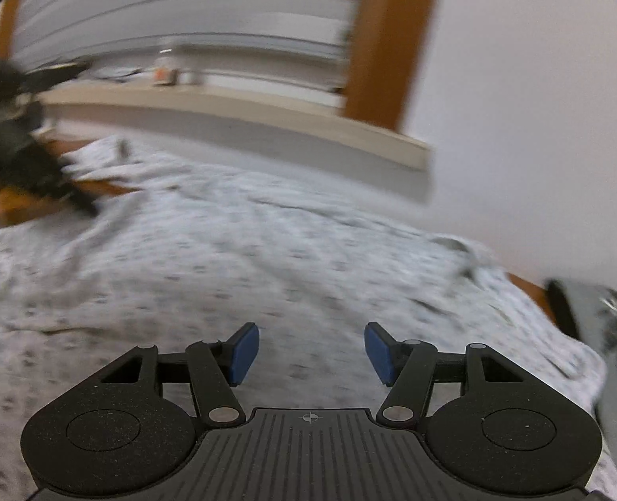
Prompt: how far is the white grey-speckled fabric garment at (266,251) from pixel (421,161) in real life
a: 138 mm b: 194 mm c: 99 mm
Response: b

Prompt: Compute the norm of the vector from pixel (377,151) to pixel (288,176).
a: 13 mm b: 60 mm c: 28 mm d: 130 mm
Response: d

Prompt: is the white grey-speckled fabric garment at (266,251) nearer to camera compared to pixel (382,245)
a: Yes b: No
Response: a

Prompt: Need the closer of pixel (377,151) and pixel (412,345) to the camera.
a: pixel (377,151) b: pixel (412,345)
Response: b

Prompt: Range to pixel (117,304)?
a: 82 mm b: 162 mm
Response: b

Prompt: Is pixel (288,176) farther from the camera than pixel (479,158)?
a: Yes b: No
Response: a

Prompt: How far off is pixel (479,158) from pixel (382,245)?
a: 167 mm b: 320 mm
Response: a

